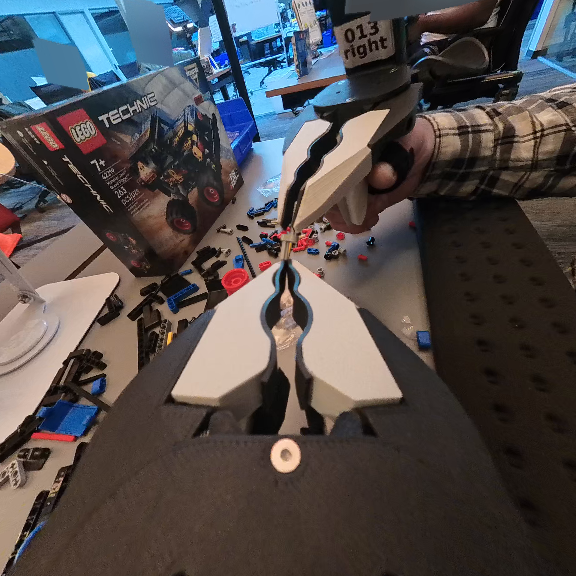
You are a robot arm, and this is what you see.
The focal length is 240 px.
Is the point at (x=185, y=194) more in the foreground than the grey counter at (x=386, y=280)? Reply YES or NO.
NO
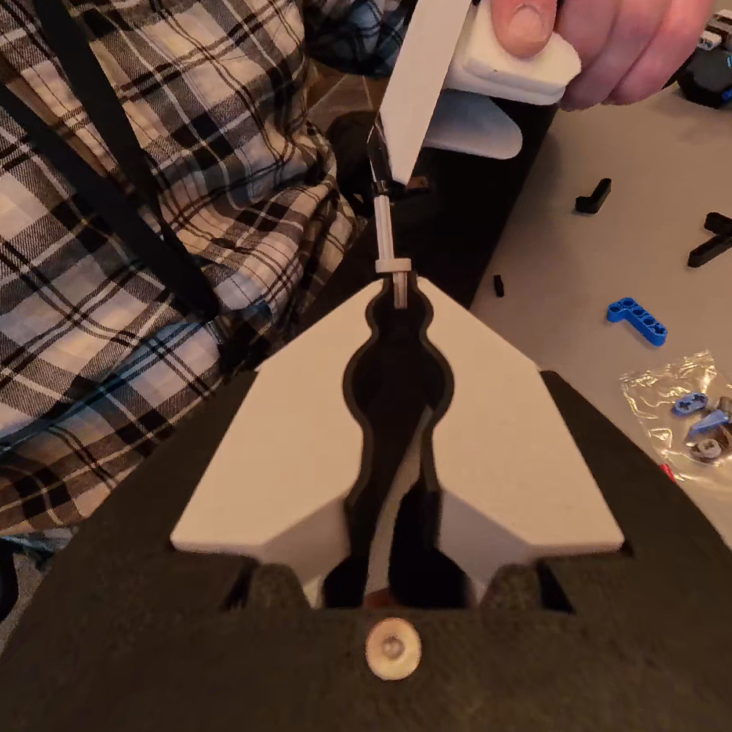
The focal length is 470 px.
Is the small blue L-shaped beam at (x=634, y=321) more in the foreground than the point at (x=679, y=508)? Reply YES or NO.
NO
